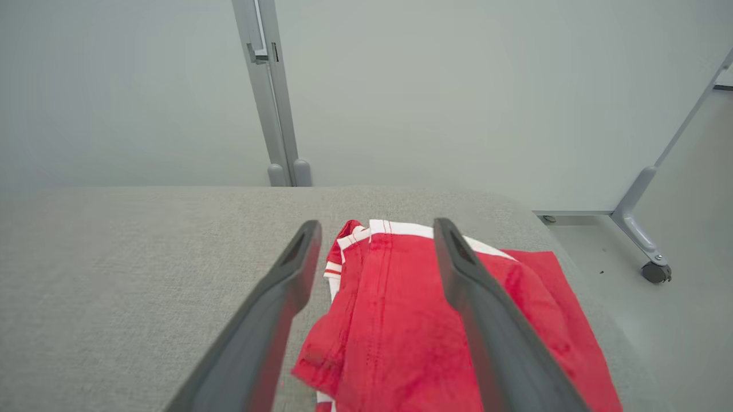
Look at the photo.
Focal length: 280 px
Find the distance between the white-banded hem @ <400, 228> and the camera. Give it in cm.
=> 25.9 cm
At what distance from the camera does the point at <132, 339> appear (cm)?
=> 19.5 cm
Under 9 cm from the camera, the point at <85, 316>?
=> nope
If I'm looking through this camera, how far away is the point at <60, 336> (cm)?
=> 19.3 cm
Range to the point at <115, 248> (cm)?
=> 25.6 cm
Give the depth of the point at <337, 320> relative to the camera. Give it in cm.
=> 19.6 cm
Looking at this photo, what's the depth of the point at <162, 208> (cm)?
=> 30.1 cm
Is the separation between the point at <137, 369> and the camera under 30 cm?
=> yep
